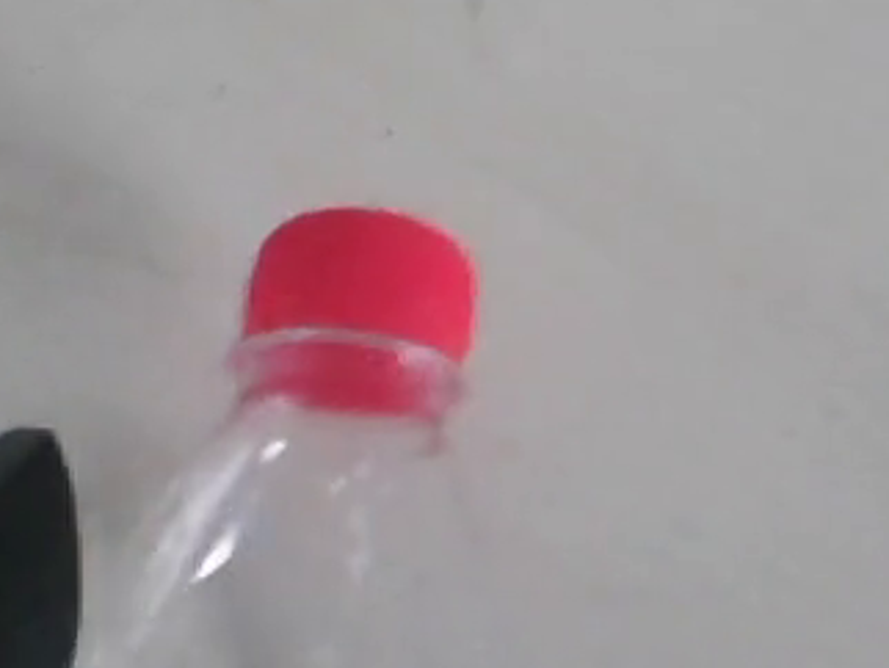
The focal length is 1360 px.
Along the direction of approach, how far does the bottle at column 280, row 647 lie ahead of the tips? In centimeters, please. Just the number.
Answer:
6.1
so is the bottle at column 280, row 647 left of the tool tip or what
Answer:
yes
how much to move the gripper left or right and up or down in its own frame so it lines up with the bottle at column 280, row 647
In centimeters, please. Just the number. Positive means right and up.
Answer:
-3.6, -6.8
